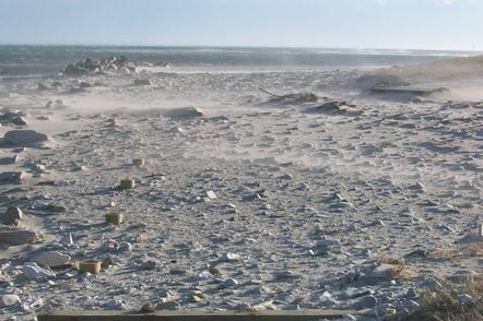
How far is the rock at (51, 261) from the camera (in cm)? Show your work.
Edges: (31, 259), (71, 259)
Physical size ≈ 29.2 cm
Size in pixels = 71 - 31 = 40 px
Focal length ≈ 1100 px
Depth = focal length * physical size / size in pixels = 1100 * 29.2 / 40 = 803.0 cm
